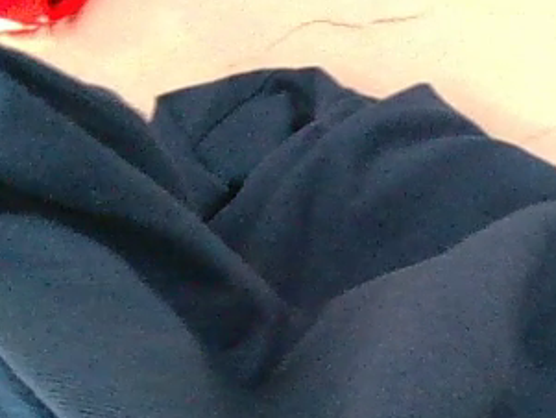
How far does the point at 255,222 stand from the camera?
31.7 cm

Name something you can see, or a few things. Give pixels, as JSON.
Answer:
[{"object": "cloth", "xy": [403, 333]}]

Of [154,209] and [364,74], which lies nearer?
[154,209]

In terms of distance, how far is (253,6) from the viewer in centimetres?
45.1

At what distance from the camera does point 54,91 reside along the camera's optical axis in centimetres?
20.3

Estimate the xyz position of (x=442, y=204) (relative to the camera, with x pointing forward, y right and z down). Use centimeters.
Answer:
(28.2, 6.5, -0.2)

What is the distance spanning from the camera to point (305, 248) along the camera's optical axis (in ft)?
0.981

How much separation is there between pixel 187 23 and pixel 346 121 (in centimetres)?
19.1

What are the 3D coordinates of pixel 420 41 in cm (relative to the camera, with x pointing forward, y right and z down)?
(37.2, 7.2, -8.3)

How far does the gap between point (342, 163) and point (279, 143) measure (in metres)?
0.053

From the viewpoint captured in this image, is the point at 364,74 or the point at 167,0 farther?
the point at 167,0

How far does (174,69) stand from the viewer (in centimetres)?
46.1

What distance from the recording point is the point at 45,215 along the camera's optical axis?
187 mm

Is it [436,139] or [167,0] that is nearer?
[436,139]

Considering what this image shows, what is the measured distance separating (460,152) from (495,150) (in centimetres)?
1.4

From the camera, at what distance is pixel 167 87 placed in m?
0.457

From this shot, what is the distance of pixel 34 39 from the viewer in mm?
560

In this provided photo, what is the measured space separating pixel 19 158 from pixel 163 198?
0.037 meters
